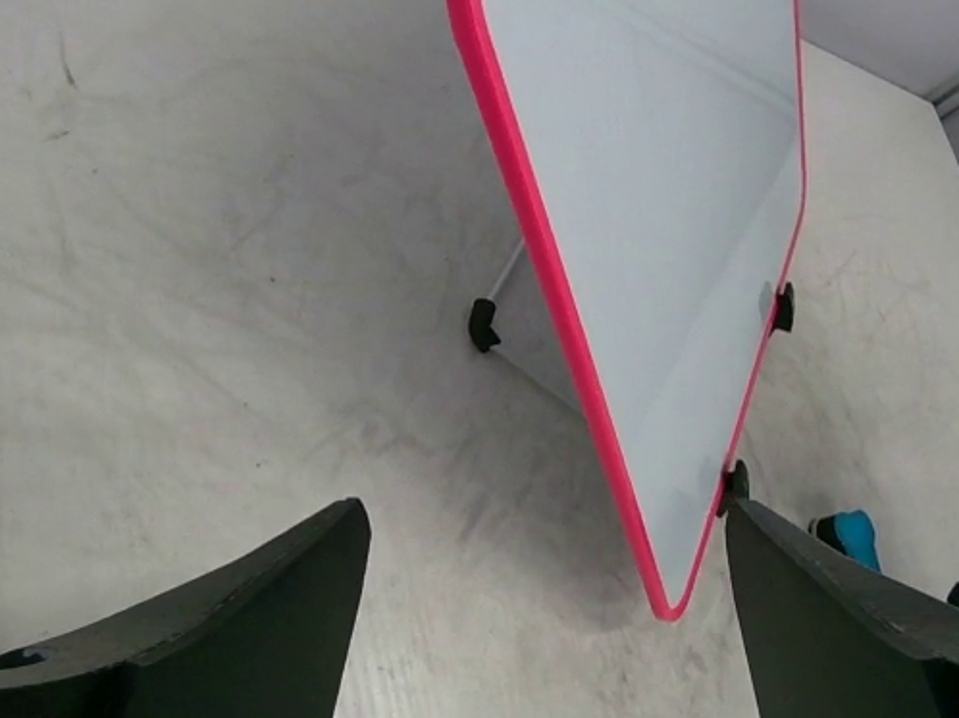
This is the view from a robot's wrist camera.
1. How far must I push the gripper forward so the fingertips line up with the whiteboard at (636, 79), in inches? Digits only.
6.0
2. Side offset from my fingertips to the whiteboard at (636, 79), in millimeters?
right 28
